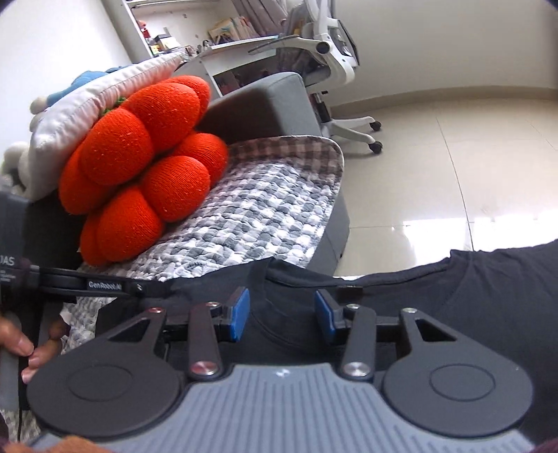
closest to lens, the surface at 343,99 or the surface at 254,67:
The surface at 254,67.
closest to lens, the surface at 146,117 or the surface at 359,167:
The surface at 146,117.
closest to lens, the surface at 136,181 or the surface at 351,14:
The surface at 136,181.
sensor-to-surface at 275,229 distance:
14.3 inches.
